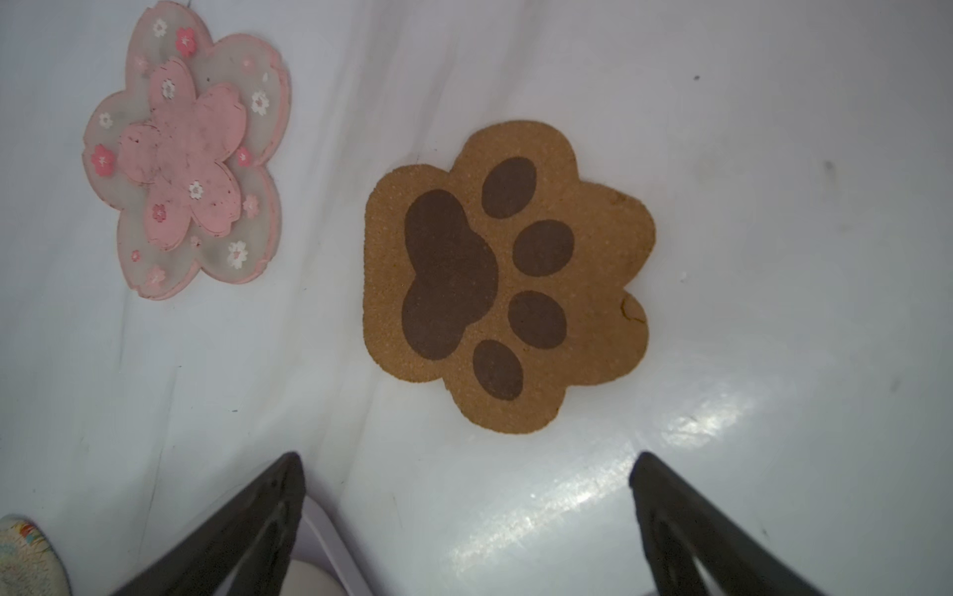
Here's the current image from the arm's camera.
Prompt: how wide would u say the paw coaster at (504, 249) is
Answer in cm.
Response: 11.5 centimetres

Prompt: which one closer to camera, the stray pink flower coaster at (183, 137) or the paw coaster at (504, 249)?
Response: the paw coaster

